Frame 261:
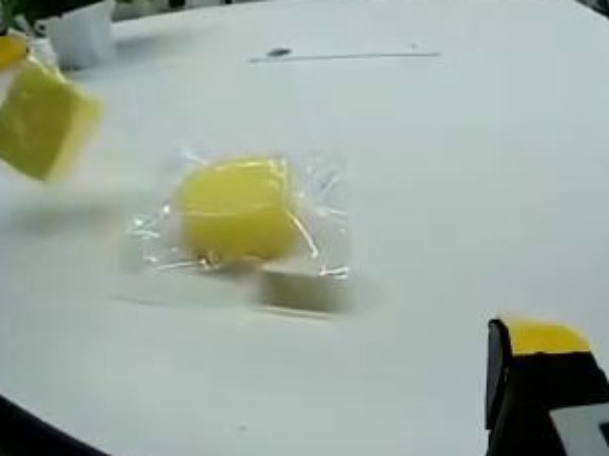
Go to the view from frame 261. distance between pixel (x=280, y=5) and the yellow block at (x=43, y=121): 88.1 centimeters.
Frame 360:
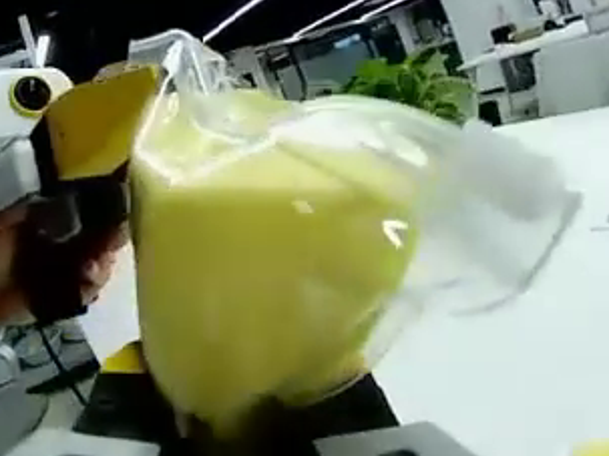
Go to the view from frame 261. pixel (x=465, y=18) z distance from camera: 69.8 centimeters.
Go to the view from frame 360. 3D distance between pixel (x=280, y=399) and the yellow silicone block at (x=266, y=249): 3.0 centimeters.
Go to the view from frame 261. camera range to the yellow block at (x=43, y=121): 27.9 centimeters.
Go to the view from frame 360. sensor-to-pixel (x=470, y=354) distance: 42.3 centimeters.
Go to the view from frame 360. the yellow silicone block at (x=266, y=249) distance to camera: 6.4 centimeters.
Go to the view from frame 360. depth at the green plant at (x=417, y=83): 73.9 centimeters.
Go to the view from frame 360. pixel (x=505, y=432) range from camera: 31.0 centimeters.
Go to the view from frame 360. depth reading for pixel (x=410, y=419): 37.7 centimeters.
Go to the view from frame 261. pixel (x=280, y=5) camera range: 98.9 centimeters.
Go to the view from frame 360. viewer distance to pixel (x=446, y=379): 40.7 centimeters.
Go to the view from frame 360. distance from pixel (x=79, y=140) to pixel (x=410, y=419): 38.2 centimeters.
